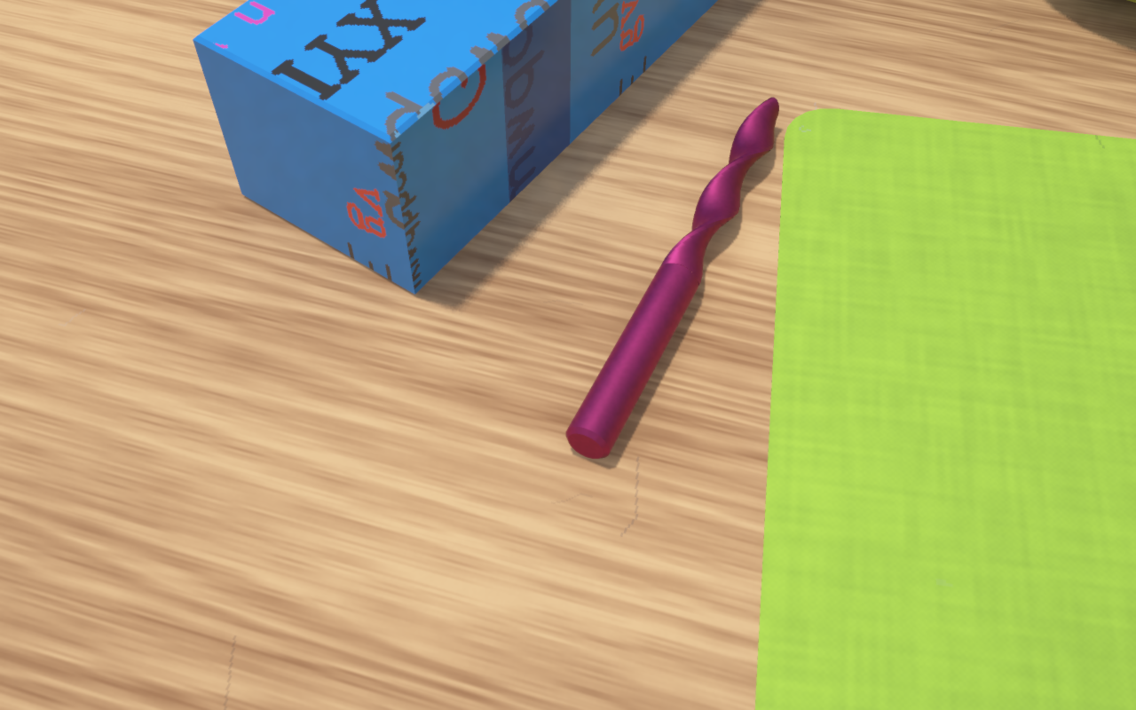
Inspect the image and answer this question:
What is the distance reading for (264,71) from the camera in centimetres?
19.9

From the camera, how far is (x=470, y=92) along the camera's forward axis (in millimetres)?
202

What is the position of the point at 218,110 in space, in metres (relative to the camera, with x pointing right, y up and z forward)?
(-0.067, 0.047, 0.217)

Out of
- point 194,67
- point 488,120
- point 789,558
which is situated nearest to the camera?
point 789,558

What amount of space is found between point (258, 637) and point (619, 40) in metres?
0.143

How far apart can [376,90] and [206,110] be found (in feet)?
0.249

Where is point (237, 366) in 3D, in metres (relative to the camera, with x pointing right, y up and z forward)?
(-0.062, -0.002, 0.211)

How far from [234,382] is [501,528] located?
5.9 centimetres

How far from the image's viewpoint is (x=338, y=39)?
0.668ft

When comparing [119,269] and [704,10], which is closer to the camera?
[119,269]

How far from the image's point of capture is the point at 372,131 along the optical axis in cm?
19.0

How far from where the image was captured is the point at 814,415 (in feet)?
0.670

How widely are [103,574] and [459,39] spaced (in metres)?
0.111

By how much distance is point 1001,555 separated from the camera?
188mm

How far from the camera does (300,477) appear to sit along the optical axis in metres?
0.196

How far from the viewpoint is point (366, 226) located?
21.3cm

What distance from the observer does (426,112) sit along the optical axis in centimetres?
19.3

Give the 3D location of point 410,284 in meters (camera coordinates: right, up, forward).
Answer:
(-0.031, 0.014, 0.218)

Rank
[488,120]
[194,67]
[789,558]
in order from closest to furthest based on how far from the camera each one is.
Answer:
[789,558], [488,120], [194,67]

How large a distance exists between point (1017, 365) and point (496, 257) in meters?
0.102

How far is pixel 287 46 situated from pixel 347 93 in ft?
0.058
